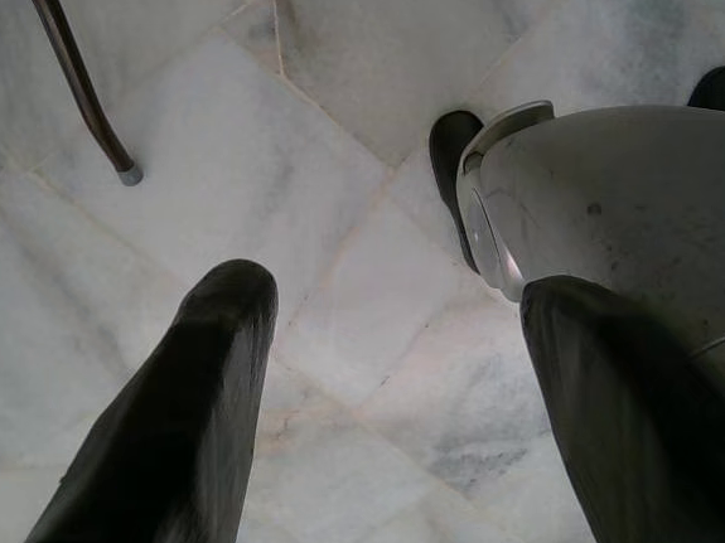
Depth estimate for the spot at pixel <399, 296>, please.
Around 63.7 centimeters.

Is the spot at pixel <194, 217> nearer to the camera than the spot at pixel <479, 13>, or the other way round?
The spot at pixel <479, 13>.

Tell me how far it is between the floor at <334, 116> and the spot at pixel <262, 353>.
Around 52.5 centimeters.

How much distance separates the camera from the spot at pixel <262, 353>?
Around 9.5 centimeters.

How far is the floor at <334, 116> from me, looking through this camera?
Around 58.3 centimeters.

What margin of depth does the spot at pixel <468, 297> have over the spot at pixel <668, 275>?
Around 52.6 centimeters.

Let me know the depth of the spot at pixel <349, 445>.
Around 70.5 centimeters.

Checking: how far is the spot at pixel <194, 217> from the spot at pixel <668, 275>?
Around 59.4 centimeters.

